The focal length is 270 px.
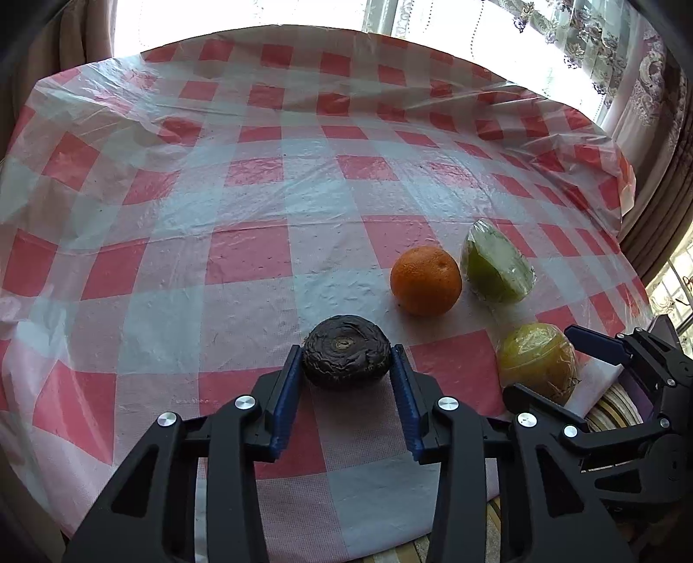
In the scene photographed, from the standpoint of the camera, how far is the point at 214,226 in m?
0.179

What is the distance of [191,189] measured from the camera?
0.674 feet

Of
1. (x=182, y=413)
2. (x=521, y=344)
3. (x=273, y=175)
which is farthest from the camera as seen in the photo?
(x=273, y=175)

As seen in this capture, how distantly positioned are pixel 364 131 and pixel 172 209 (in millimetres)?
276

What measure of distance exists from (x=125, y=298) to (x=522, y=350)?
0.811 ft

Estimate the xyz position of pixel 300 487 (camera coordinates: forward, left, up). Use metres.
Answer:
(0.091, 0.021, -0.088)

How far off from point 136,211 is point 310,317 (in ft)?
0.647

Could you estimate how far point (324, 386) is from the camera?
106mm

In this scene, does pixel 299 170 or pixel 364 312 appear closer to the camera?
pixel 364 312

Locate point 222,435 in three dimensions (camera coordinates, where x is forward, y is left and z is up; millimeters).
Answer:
(60, 35, -41)

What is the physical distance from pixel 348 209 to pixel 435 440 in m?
0.180

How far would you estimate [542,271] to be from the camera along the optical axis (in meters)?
0.202

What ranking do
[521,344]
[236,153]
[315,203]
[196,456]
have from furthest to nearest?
1. [236,153]
2. [315,203]
3. [521,344]
4. [196,456]

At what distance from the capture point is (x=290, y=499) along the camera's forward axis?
0.286ft

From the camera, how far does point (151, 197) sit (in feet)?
0.635

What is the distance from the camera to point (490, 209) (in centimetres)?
24.9

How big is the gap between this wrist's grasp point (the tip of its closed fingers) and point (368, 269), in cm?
6.3

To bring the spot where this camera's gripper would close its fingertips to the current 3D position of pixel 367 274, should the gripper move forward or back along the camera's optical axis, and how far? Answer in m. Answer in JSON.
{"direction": "forward", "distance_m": 0.038}

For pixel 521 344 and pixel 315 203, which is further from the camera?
pixel 315 203

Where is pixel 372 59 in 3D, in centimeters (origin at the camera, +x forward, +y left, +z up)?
(37.9, -4.8, 44.4)

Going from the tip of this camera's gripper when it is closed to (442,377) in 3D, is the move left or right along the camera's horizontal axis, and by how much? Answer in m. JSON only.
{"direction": "right", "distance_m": 0.051}

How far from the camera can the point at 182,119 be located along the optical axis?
0.254 metres

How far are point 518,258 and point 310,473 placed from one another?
0.181m

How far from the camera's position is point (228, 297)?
0.474 feet

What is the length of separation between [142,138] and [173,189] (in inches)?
4.33

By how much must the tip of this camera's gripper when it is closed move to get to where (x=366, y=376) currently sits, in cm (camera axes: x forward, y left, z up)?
(-2.6, -0.8, -0.1)

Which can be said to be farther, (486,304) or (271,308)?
(486,304)
